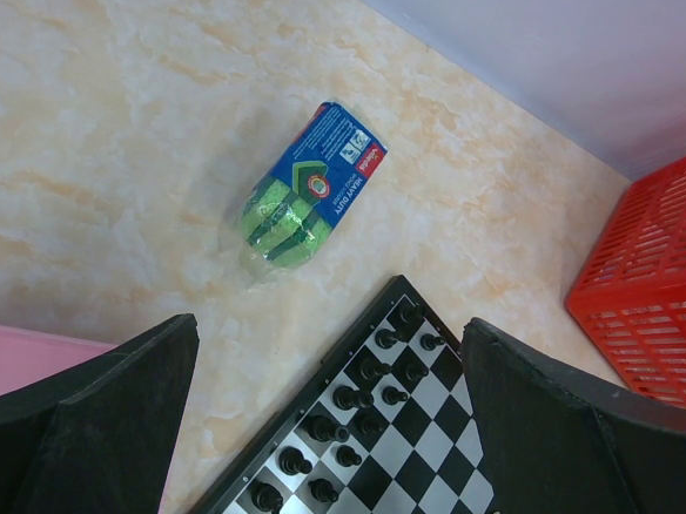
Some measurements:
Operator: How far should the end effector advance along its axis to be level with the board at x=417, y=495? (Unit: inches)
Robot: 0.9 inches
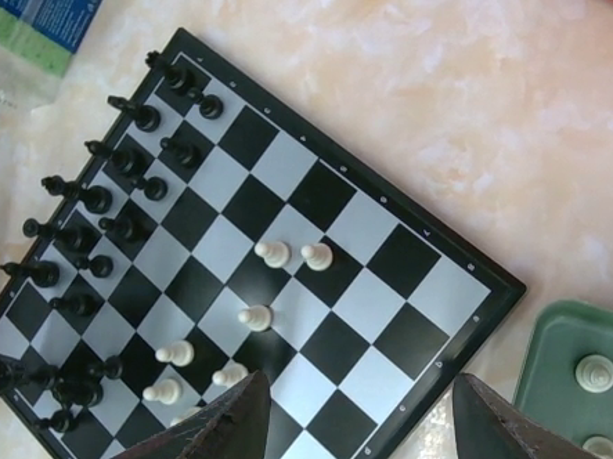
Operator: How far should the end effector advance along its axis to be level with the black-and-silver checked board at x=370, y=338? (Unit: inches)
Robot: 4.1 inches
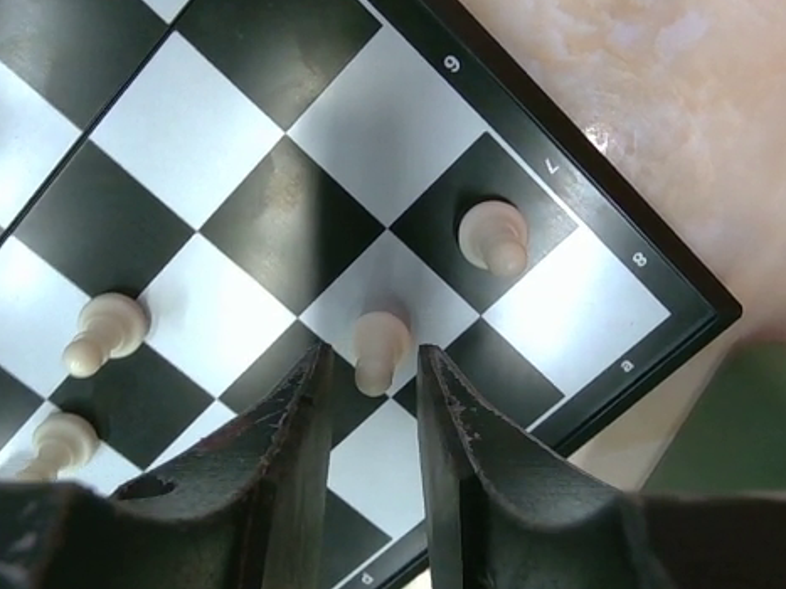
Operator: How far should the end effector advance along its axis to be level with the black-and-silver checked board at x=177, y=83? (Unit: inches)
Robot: 1.7 inches
